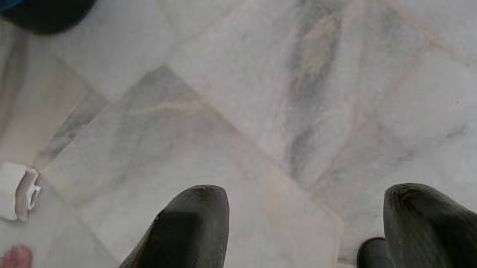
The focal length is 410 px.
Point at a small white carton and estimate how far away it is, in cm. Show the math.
Position in the image: (16, 191)
Opposite edges: (4, 219), (24, 165)
Apparent size = √((24 − 4)² + (219 − 165)²) = 58 px
True size ≈ 11.5 cm
Depth = focal length × true size ÷ apparent size = 410 × 11.5 ÷ 58 = 81.3 cm
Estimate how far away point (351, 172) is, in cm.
66.3
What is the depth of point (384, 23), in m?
0.677
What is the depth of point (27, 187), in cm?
80.4
